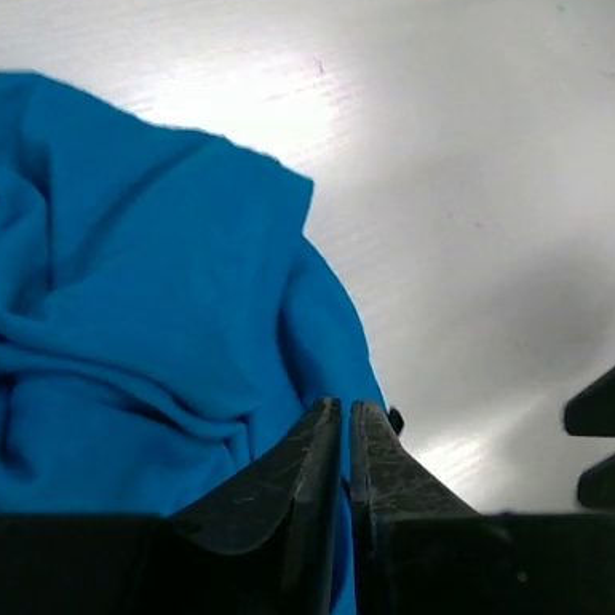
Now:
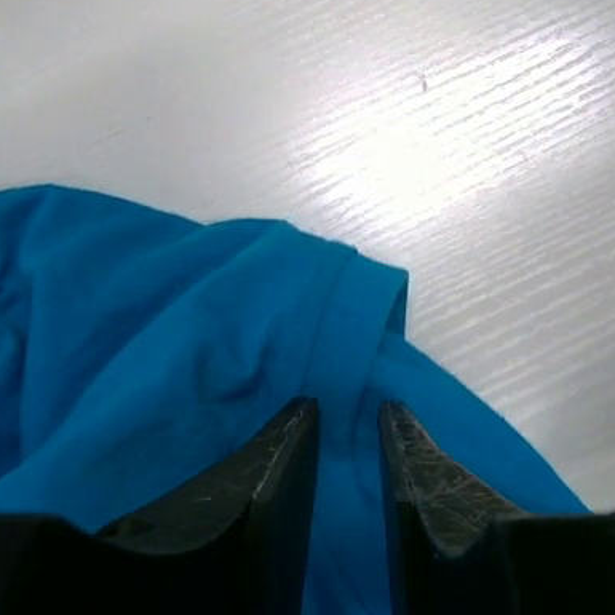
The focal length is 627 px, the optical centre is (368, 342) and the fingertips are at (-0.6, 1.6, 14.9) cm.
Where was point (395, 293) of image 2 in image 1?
[305, 197]
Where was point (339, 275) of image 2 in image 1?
[271, 180]
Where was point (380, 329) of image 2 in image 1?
[300, 226]
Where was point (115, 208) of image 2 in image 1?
[91, 103]
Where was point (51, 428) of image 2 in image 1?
[83, 263]
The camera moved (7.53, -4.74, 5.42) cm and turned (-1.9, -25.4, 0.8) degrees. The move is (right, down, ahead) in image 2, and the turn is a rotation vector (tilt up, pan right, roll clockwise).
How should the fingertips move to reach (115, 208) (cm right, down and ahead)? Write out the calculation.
In image 1: (91, 103)
Lens distortion: small
With the camera's turn undone = (91, 103) rotated by (1.9, 25.4, -0.8) degrees = (381, 102)
Parallax in x = 381 - 115 = 266 px
Pixels from centre = 381 - 368 = 13 px
Depth = (focal length × move right - pixels from centre × move ahead) / parallax = (627 × 7.53 - 13 × 5.42) / 266 = (4721.31 - 70.46) / 266 = 4650.85 / 266 = 17.5 cm
Right of the camera = (x - centre x) × depth / focal length = (115 - 368) × 17.5 / 627 = -7.1 cm
Down from the camera = (y - centre y) × depth / focal length = (208 - 342) × 17.5 / 627 = -3.7 cm
From the fingertips = (right, down, depth) - fingertips = (-7.1, -3.7, 17.5) - (-0.6, 1.6, 14.9) = (-6.5, -5.3, 2.6) cm
Between the fingers? no
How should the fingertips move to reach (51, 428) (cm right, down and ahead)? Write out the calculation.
In image 1: (83, 263)
Lens distortion: small
With the camera's turn undone = (83, 263) rotated by (1.9, 25.4, -0.8) degrees = (377, 251)
Parallax in x = 377 - 51 = 326 px
Pixels from centre = 377 - 368 = 9 px
Depth = (focal length × move right - pixels from centre × move ahead) / parallax = (627 × 7.53 - 9 × 5.42) / 326 = (4721.31 - 48.78) / 326 = 4672.53 / 326 = 14.3 cm
Right of the camera = (x - centre x) × depth / focal length = (51 - 368) × 14.3 / 627 = -7.2 cm
Down from the camera = (y - centre y) × depth / focal length = (428 - 342) × 14.3 / 627 = 2.0 cm
From the fingertips = (right, down, depth) - fingertips = (-7.2, 2.0, 14.3) - (-0.6, 1.6, 14.9) = (-6.6, 0.4, -0.6) cm
Between the fingers? no
